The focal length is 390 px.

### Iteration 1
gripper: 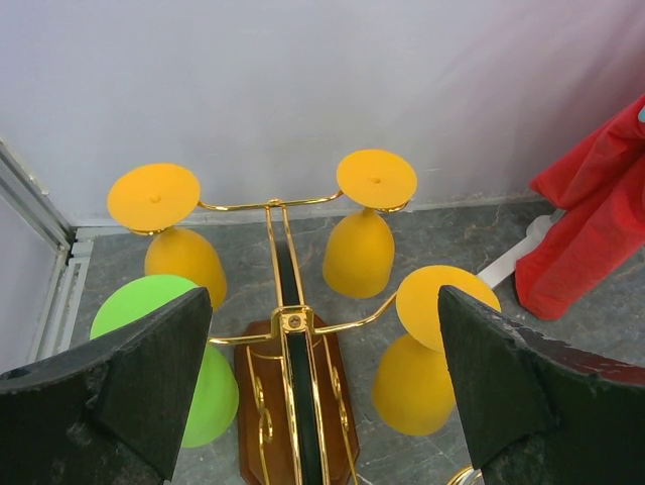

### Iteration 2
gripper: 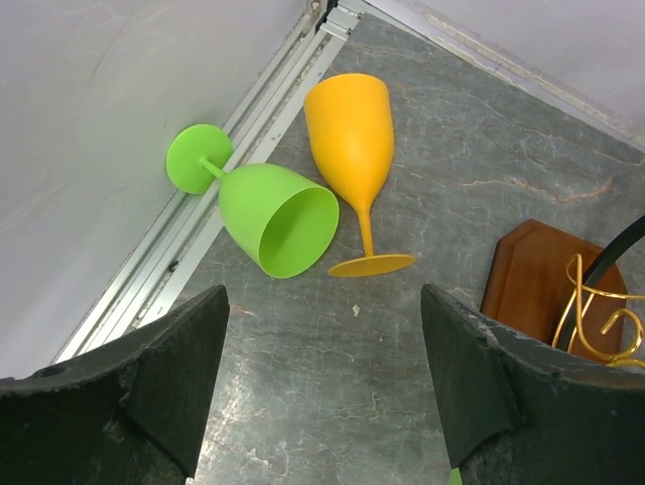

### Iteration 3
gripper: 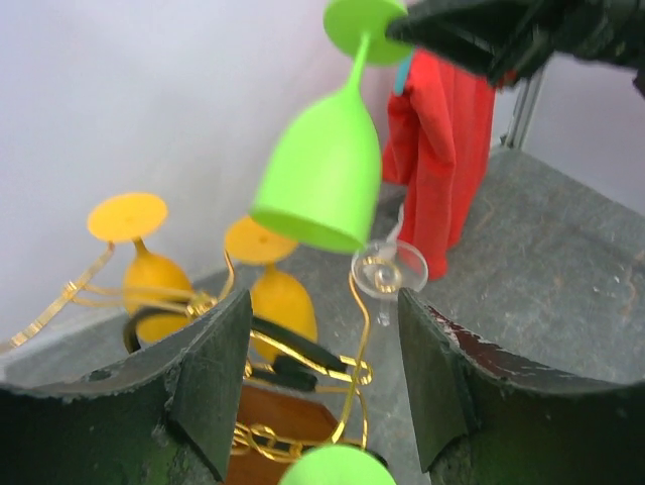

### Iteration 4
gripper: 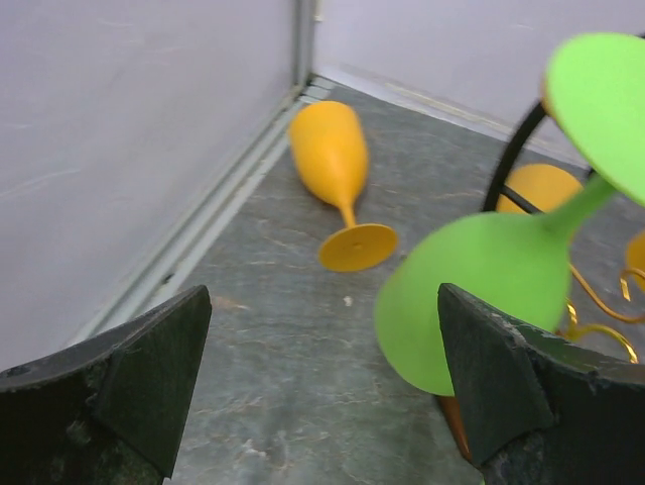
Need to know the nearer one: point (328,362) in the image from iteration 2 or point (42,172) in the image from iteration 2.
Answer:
point (42,172) in the image from iteration 2
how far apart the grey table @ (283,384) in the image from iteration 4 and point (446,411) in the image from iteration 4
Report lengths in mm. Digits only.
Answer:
134
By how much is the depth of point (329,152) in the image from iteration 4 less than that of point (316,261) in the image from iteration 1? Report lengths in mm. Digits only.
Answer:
213
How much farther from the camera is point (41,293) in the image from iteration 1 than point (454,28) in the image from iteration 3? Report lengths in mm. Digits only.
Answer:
333
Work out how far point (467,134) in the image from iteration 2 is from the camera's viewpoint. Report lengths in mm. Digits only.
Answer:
437
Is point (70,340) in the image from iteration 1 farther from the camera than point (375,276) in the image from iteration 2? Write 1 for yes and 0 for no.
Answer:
1
